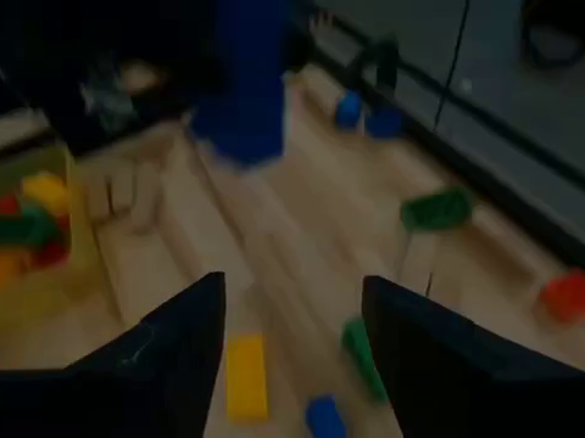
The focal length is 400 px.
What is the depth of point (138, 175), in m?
0.508
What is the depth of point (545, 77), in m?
1.791
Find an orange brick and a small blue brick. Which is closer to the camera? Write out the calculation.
Orange brick: at (572, 297), depth ~ 32.2 cm
Small blue brick: at (350, 104), depth ~ 49.4 cm
Compare the depths: 32.2 < 49.4
Closer: orange brick
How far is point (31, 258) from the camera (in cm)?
42.3
